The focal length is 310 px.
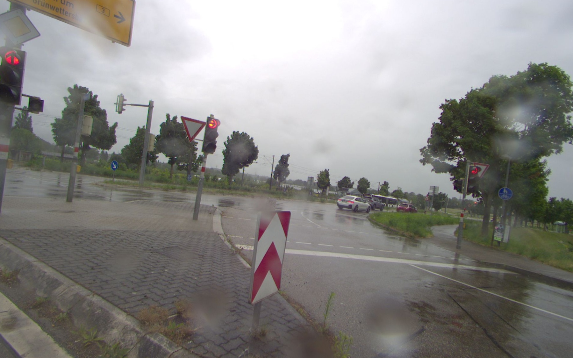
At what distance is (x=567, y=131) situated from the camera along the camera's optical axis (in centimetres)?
1652

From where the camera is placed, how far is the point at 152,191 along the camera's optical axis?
19748 millimetres

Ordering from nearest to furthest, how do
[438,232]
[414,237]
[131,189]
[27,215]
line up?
[27,215] < [414,237] < [131,189] < [438,232]

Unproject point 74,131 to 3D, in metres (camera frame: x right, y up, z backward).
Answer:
(-23.48, 5.00, -35.00)

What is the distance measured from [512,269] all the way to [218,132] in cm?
1040

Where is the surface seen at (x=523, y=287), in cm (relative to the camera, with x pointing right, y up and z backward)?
(578, -254, -759)

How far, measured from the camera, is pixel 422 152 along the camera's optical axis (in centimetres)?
2100

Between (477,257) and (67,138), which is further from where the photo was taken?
(67,138)

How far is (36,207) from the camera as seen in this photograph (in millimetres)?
8330

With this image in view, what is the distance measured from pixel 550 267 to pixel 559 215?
84.6 metres

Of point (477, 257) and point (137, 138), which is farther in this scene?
point (137, 138)

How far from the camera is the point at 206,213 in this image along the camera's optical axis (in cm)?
1245

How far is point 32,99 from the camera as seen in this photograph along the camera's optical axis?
286 inches

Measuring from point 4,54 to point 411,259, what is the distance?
11.1 meters

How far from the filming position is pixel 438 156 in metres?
20.3

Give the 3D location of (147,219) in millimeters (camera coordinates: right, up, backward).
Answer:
(-4002, -1112, -9057)

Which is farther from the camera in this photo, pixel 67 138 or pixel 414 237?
pixel 67 138

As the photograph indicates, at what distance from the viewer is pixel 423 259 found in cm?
950

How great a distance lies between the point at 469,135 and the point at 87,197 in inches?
726

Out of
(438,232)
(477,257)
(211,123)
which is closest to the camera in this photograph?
(211,123)

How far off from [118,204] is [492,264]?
13385 millimetres

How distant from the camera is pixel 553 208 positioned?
250 ft

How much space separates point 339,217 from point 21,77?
2604cm
